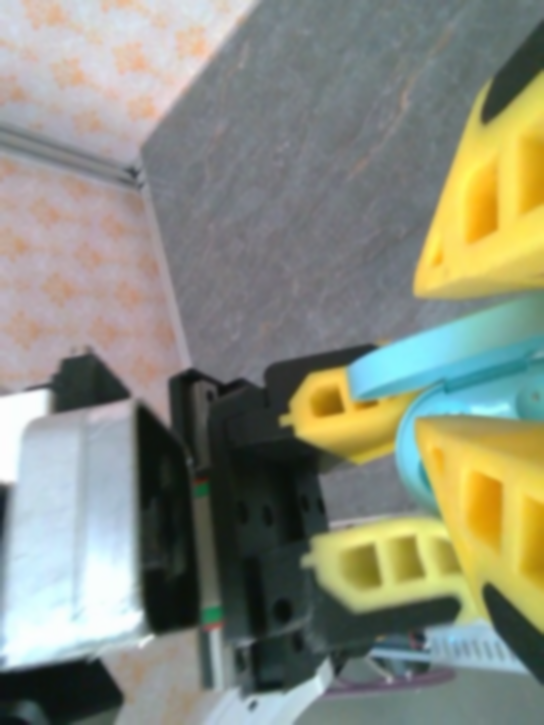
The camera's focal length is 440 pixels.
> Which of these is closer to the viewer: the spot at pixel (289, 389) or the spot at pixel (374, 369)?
Of the two, the spot at pixel (289, 389) and the spot at pixel (374, 369), the one nearest the camera is the spot at pixel (374, 369).
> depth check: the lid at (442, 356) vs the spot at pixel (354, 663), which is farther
Of the pair the lid at (442, 356) and the spot at pixel (354, 663), the one farther out is the spot at pixel (354, 663).
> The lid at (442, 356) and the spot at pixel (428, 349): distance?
Between the lid at (442, 356) and the spot at pixel (428, 349), the distance is 3 millimetres.
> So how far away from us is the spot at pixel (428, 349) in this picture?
The distance from the camera to the spot at pixel (428, 349) is 93 millimetres.
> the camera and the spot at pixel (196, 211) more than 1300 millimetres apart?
no
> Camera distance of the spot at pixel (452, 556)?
The camera sees the spot at pixel (452, 556) at a depth of 111 millimetres.
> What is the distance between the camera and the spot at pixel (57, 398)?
The estimated depth of the spot at pixel (57, 398) from the camera is 97 millimetres.
